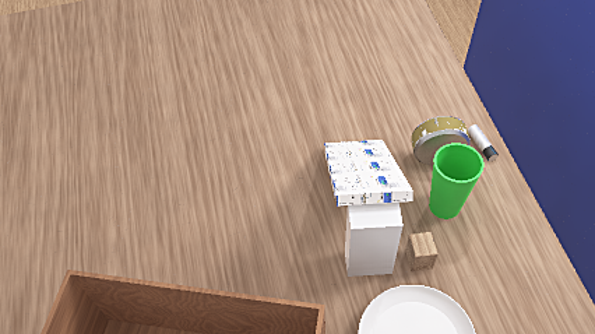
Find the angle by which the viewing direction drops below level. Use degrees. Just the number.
53
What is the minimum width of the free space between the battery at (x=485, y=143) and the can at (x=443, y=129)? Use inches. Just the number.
1.3
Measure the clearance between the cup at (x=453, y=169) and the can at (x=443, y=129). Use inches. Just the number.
1.7
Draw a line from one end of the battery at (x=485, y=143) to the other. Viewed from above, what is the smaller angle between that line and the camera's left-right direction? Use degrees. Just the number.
69
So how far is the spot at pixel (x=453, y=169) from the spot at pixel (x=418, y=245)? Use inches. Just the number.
5.2
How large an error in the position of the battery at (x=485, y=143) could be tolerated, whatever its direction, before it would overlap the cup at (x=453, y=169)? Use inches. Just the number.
3.4
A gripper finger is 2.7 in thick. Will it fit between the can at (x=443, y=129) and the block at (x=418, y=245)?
Yes
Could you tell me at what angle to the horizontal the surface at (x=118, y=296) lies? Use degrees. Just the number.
90
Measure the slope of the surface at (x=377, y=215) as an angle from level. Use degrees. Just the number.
0
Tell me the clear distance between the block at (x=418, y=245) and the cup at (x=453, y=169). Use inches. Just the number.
2.0
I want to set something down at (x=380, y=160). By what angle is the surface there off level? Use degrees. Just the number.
36
